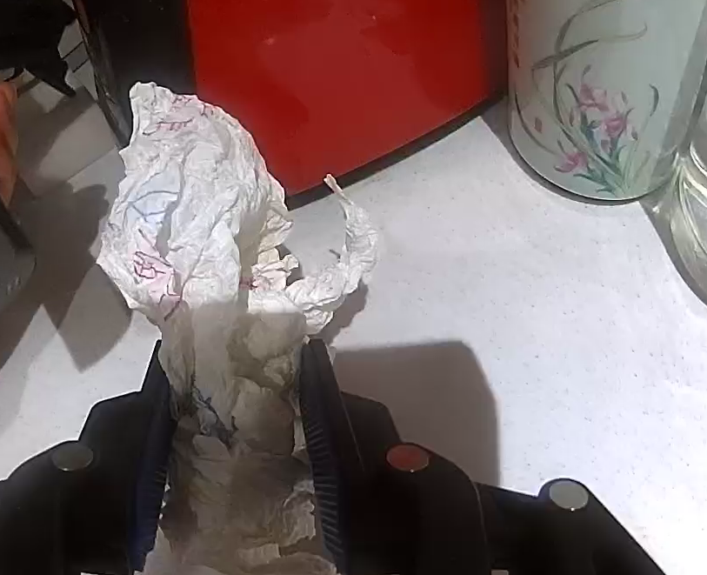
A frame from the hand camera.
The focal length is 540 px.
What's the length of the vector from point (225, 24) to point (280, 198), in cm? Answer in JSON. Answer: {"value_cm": 7.8}
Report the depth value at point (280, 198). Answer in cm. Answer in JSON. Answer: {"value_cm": 11.6}
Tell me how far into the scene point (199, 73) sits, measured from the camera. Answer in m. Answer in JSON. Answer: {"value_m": 0.162}
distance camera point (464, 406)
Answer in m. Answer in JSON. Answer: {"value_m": 0.173}
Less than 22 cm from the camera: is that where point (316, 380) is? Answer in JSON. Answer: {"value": true}
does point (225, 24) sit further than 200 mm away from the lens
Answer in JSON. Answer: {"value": false}
